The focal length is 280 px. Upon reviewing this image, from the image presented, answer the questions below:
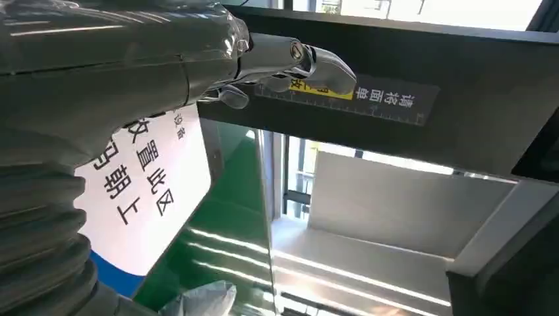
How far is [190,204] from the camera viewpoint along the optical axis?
414mm

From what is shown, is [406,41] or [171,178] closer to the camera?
[406,41]

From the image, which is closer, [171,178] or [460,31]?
[460,31]

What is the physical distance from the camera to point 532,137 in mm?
261

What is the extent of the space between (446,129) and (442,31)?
9.4cm

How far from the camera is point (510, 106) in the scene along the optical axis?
0.253 m

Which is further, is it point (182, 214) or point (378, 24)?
point (182, 214)

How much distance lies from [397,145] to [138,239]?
0.305m

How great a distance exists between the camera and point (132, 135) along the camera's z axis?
0.274 m

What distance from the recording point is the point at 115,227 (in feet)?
0.901

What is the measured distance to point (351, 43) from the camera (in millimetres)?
268

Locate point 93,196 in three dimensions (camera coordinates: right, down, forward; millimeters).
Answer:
(-164, 32, 240)

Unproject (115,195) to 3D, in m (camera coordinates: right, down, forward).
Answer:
(-0.160, 0.034, 0.267)

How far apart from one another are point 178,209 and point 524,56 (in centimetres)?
40.7

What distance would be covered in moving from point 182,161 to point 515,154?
0.373 m

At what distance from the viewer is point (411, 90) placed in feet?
0.895

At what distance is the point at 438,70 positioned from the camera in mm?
256
